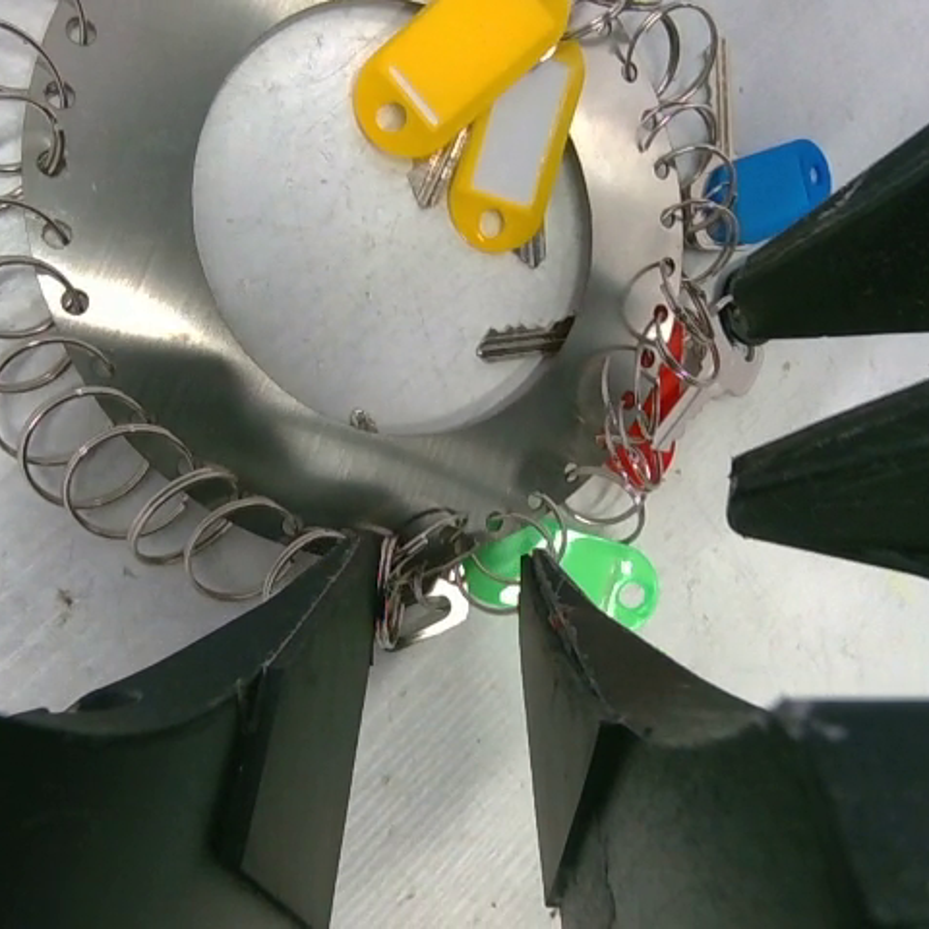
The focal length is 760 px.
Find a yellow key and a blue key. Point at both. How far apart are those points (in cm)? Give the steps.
Yellow key: pixel (515, 149), depth ≈ 16.5 cm
Blue key: pixel (786, 179), depth ≈ 20.0 cm
Gap across the image ≈ 7.4 cm
Depth gap = 20.0 − 16.5 = 3.5 cm
Distance = √(gap across the image² + depth gap²) = √(7.4² + 3.5²) = 8.2 cm
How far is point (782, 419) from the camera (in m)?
0.222
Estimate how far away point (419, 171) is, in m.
0.161
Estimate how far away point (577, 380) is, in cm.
18.2
